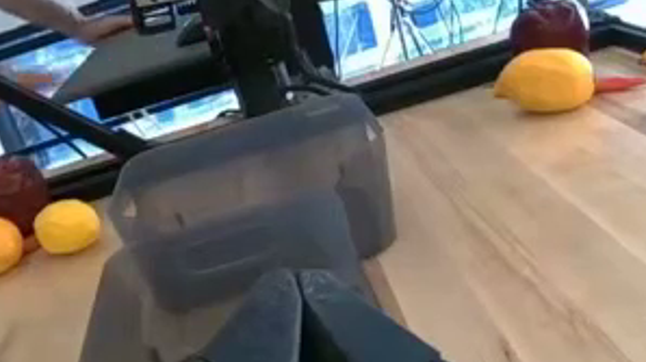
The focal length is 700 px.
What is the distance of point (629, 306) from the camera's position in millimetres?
381

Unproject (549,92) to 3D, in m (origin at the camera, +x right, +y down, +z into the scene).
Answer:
(0.189, -0.076, 0.625)

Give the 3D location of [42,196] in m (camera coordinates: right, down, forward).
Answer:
(-0.278, 0.015, 0.669)

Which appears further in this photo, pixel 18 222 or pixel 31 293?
pixel 18 222

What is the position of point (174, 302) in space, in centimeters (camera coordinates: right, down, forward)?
(-9.5, 7.7, 43.7)

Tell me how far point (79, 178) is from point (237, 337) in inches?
29.27

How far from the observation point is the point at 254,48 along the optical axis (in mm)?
669

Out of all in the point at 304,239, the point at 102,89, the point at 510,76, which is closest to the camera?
the point at 304,239

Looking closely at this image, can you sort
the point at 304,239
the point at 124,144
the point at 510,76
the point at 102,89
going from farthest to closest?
the point at 102,89 → the point at 124,144 → the point at 510,76 → the point at 304,239

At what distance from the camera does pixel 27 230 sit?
2.179 ft

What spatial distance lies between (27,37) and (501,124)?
9.640 ft

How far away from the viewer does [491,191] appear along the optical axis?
1.764 feet

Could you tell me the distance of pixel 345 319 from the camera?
0.087m

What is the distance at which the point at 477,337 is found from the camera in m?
0.386

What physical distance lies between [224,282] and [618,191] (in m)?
0.268

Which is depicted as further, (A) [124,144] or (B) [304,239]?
(A) [124,144]

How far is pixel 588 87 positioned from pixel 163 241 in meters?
0.396

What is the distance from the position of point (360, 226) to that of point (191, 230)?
125mm

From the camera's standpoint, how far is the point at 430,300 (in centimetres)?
42.8

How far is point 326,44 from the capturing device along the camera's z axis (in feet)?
3.333

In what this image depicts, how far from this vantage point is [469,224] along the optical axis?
1.644 ft
